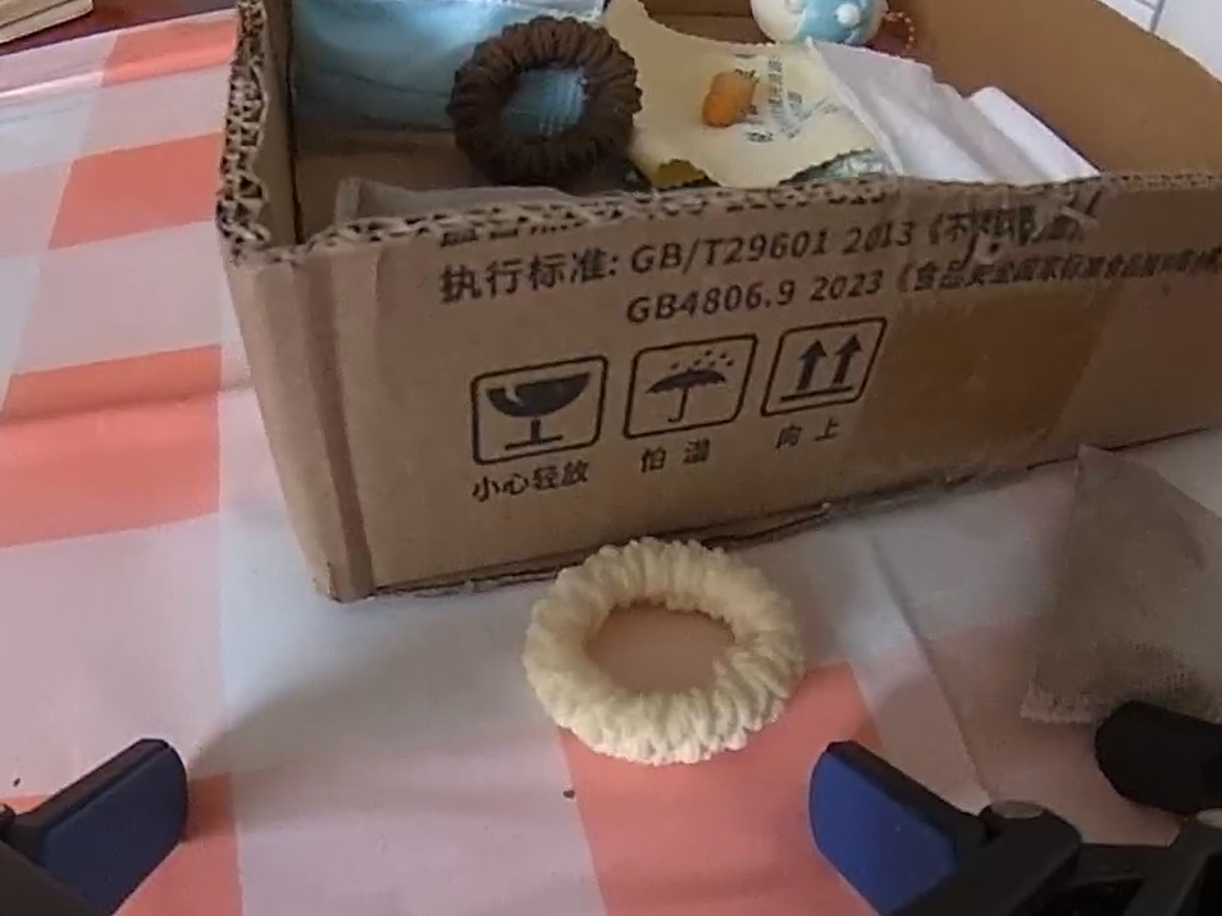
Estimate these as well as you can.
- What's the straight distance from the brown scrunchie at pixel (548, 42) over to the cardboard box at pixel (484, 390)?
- ~12.6 centimetres
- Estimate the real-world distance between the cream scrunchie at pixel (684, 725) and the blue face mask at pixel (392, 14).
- ~18.4 centimetres
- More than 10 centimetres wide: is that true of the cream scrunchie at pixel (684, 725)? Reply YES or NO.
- NO
